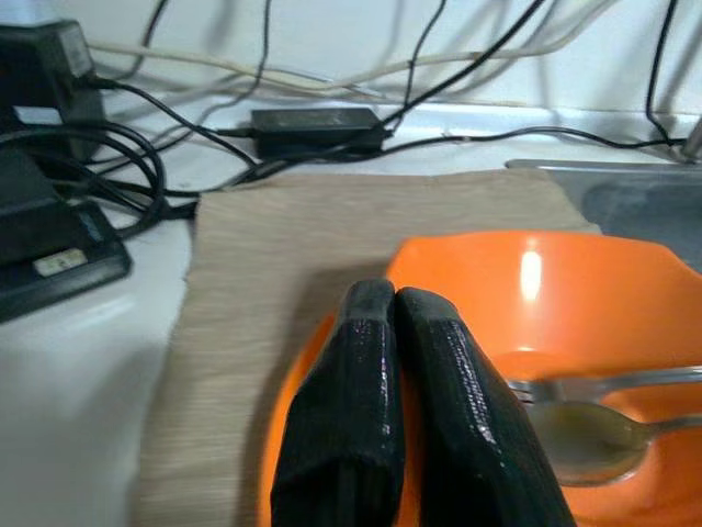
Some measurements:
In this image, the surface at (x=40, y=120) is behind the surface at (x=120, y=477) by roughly 155 millimetres.
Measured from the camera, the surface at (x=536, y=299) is 244 millimetres away.
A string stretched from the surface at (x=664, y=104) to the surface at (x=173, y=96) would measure 583 millimetres.
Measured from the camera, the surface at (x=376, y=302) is 86 millimetres away.
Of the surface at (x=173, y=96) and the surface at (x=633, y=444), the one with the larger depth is the surface at (x=173, y=96).
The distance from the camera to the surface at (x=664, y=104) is 561 millimetres.
